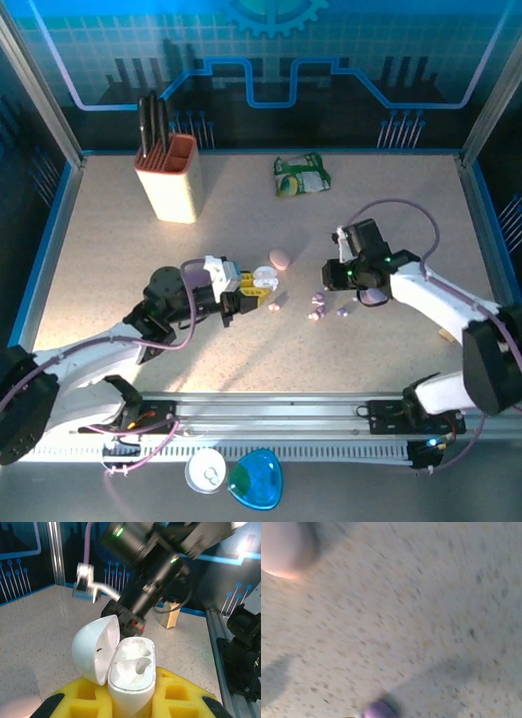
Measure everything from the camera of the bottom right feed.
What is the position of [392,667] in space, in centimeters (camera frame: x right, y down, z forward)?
(0.1, 3.0, 16.5)

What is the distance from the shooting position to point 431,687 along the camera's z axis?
0.158m

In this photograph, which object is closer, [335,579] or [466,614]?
[466,614]

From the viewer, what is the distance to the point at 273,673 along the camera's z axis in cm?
18.8

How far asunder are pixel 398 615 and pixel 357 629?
0.029 metres

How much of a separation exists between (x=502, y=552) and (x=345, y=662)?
11.6 centimetres

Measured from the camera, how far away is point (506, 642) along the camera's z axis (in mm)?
150

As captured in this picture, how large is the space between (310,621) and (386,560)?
0.068m

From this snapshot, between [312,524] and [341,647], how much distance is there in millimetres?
90

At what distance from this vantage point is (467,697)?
0.153 metres

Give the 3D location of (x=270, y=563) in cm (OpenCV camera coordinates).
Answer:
(-7.8, -3.6, 16.6)

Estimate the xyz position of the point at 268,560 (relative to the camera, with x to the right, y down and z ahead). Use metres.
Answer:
(-0.079, -0.039, 0.167)

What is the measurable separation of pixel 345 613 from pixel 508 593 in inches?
3.93

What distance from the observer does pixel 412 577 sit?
167 millimetres

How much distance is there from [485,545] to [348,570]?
0.282 feet

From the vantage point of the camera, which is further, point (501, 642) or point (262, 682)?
point (262, 682)

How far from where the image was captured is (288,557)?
0.163 metres

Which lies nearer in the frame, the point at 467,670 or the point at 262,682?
the point at 467,670

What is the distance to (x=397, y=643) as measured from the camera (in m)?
0.166

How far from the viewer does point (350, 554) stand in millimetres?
179

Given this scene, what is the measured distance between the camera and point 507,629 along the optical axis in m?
0.150
